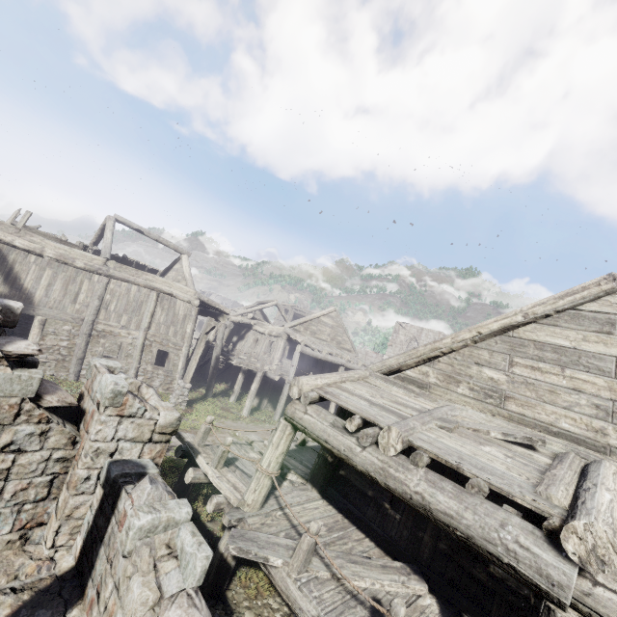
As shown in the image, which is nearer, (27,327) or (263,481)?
(263,481)

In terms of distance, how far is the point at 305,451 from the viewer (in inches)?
389

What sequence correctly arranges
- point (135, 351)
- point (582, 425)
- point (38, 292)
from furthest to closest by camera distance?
point (135, 351), point (38, 292), point (582, 425)

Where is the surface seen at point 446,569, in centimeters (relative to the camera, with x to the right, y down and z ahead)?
(242, 457, 540)

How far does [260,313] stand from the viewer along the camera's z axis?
37562 mm

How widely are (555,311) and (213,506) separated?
750 cm

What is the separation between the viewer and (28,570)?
452 centimetres

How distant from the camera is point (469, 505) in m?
3.77

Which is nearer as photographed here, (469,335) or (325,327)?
(469,335)

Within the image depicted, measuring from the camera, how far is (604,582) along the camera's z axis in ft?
9.77

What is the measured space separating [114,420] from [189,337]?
1321 centimetres

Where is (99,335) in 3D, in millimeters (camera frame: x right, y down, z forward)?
(-10080, 1280, 14898)

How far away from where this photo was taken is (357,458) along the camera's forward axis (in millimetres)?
4914

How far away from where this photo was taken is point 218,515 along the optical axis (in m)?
8.33

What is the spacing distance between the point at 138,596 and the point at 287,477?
4.57m

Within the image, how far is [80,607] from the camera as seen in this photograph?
14.0 ft

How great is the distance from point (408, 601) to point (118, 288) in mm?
16232

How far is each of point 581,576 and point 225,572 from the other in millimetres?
5620

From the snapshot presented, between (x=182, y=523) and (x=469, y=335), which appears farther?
(x=469, y=335)

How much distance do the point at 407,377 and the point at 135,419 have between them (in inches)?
228

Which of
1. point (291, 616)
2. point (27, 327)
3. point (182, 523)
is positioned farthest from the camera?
point (27, 327)

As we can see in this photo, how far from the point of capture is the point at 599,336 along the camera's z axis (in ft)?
17.3

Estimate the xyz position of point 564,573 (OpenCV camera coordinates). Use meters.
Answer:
(2.50, 2.58, 3.01)
